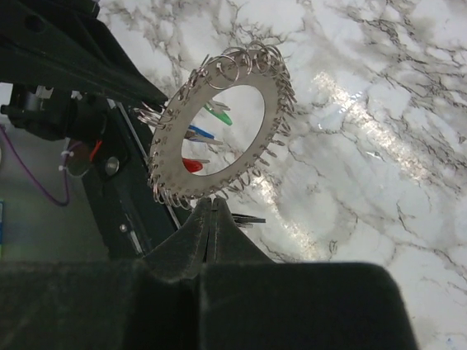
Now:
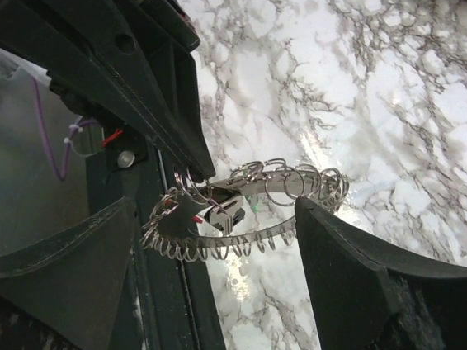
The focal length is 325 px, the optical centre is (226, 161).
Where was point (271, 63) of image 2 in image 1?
[214, 19]
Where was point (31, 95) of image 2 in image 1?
[24, 138]
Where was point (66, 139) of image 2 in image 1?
[60, 167]
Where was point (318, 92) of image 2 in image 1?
[265, 28]
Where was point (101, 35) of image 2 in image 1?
moved
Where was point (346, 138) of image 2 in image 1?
[305, 63]
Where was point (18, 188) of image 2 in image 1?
[38, 225]
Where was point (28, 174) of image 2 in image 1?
[42, 210]
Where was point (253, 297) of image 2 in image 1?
hidden
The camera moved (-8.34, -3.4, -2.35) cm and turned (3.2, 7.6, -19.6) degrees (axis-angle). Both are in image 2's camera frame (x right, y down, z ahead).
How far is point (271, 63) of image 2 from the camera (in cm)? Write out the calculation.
Same point in image 1: (214, 19)
Lens distortion: small
Corrected for the turn = (214, 19) rotated by (-3.2, -7.6, 19.6) degrees = (217, 36)
Shift in x = 217 − 271 = -54 px
Pixels from centre = 217 − 226 = -9 px
Depth = (focal length × move right − pixels from centre × move ahead) ÷ shift = (325 × (-8.34) − (-9) × (-2.35)) ÷ (-54) = (-2710.5 − 21.15) ÷ (-54) = -2731.65 ÷ (-54) = 50.6 cm
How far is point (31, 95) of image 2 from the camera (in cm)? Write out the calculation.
Same point in image 1: (24, 138)
Lens distortion: small
Corrected for the turn = (24, 138) rotated by (-3.2, -7.6, 19.6) degrees = (-20, 75)
Shift in x = -20 − 31 = -51 px
Pixels from centre = -20 − 226 = -246 px
Depth = (focal length × move right − pixels from centre × move ahead) ÷ shift = (325 × (-8.34) − (-246) × (-2.35)) ÷ (-51) = (-2710.5 − 578.1) ÷ (-51) = -3288.6 ÷ (-51) = 64.5 cm
